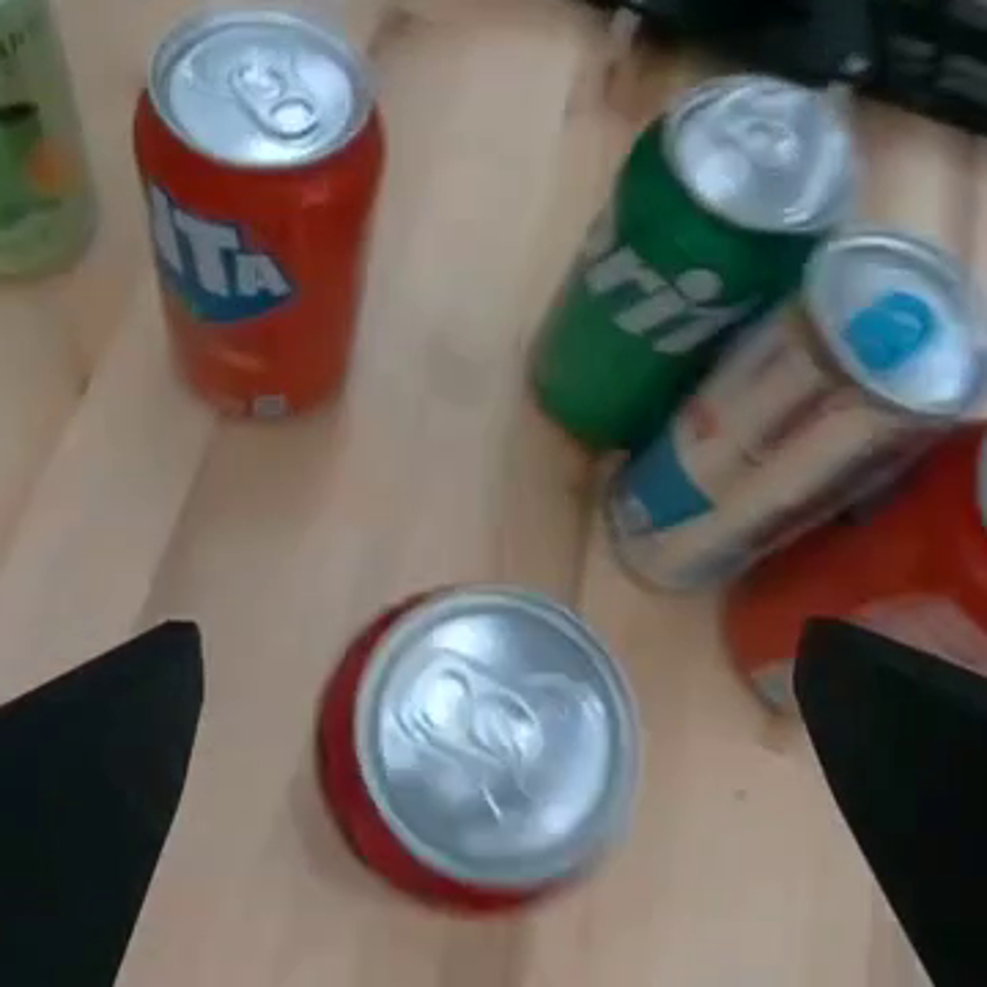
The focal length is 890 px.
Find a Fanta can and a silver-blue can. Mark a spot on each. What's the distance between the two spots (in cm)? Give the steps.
Fanta can: at (256, 206), depth ~ 21.4 cm
Silver-blue can: at (804, 412), depth ~ 21.7 cm
Difference across the image ~ 14.2 cm
Depth difference = 21.7 - 21.4 = 0.3 cm
Total distance = sqrt(difference across the image**2 + depth difference**2) = sqrt(14.2**2 + 0.3**2) = 14.2 cm
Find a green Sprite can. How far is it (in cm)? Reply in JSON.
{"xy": [695, 234], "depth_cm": 23.2}
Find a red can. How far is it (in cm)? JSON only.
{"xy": [982, 563], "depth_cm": 20.6}
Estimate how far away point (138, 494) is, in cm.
29.7
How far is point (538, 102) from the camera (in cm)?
40.0
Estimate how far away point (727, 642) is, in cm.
31.2
